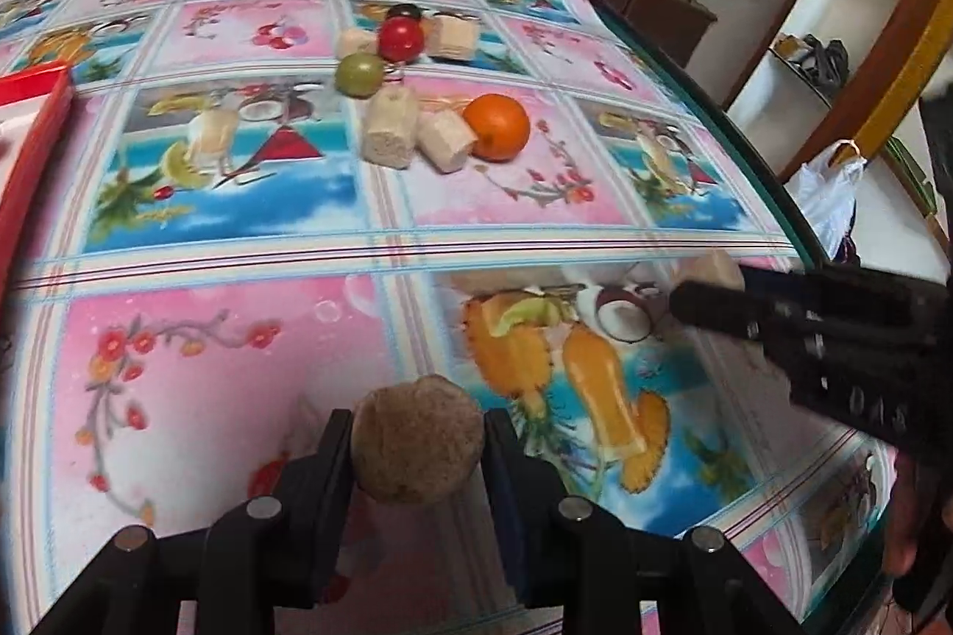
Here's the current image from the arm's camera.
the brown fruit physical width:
0.031 m
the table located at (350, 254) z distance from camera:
0.174 m
